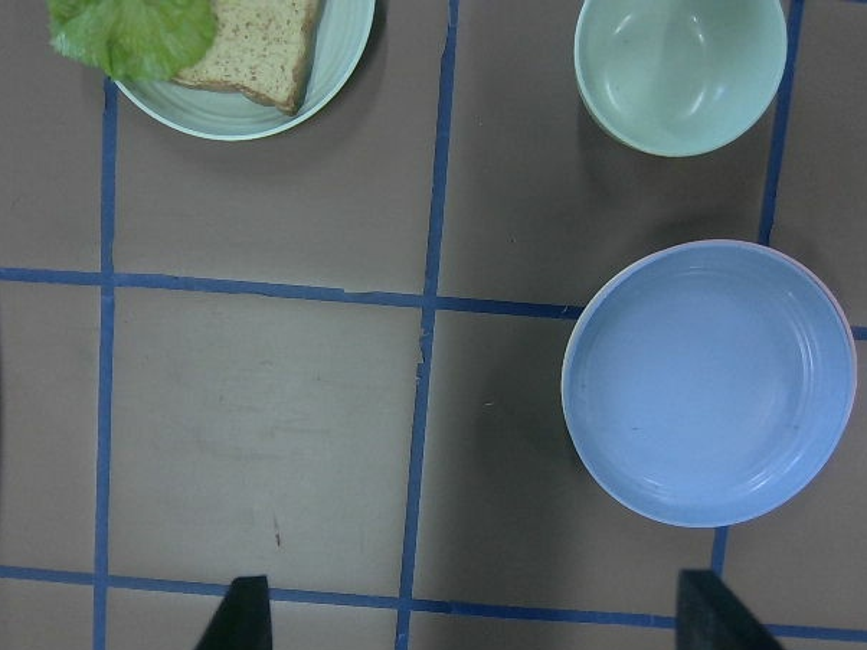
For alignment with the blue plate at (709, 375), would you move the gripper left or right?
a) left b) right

b

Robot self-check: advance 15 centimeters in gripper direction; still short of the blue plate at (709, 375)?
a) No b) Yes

b

